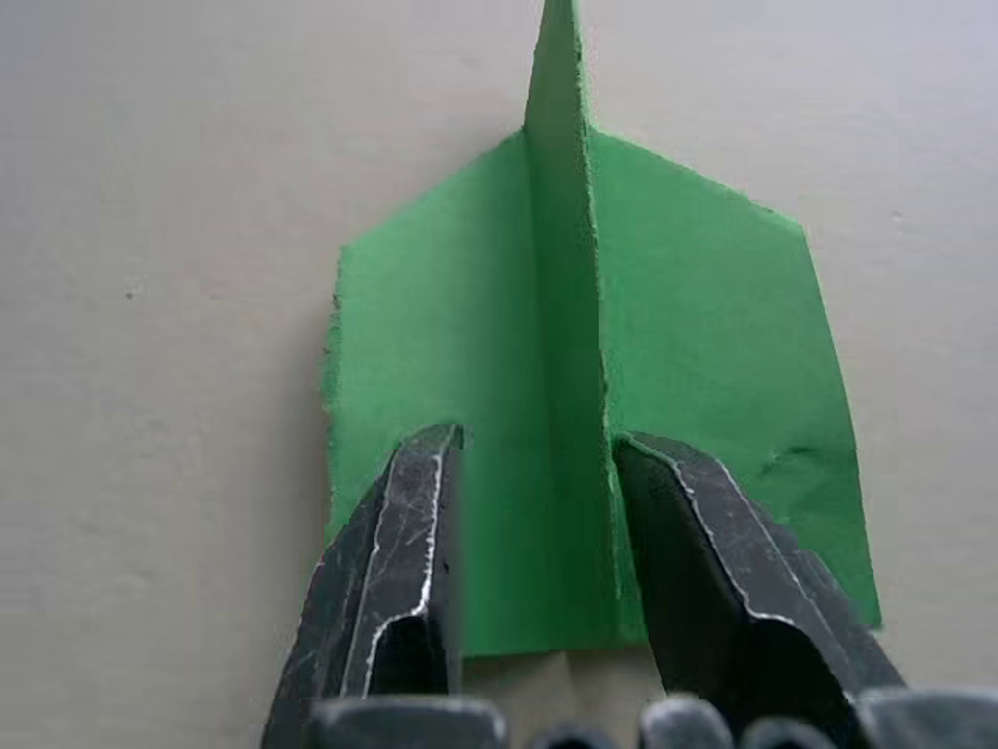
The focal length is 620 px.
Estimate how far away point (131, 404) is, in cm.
11.0
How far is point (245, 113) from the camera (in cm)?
13.7
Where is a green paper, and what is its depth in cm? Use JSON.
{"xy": [577, 292], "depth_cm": 11.1}
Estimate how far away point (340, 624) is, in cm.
6.0
